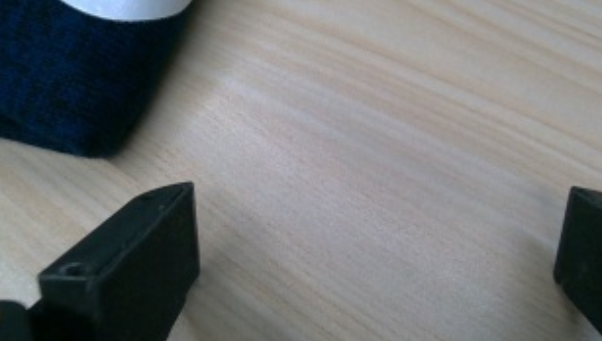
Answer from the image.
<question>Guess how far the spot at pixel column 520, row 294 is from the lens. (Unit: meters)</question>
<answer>Roughly 0.102 meters.</answer>
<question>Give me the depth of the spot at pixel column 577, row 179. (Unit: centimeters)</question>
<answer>Roughly 11.3 centimeters.</answer>
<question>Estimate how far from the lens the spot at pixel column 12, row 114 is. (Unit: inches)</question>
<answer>Roughly 4.5 inches.</answer>
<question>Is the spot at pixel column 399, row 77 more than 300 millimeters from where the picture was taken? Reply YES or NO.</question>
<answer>NO.</answer>
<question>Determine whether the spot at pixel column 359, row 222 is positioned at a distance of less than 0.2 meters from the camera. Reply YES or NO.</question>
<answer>YES.</answer>
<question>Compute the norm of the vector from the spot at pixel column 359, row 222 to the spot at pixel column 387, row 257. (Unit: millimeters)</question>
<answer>Roughly 12 millimeters.</answer>
